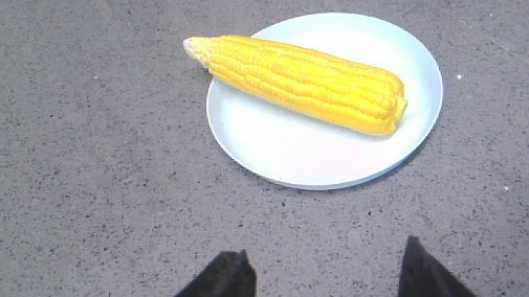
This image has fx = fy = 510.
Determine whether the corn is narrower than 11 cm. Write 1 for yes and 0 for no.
1
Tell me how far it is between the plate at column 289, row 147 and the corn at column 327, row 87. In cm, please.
I get 5.6 cm.
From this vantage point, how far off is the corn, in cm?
36.0 cm from the camera.
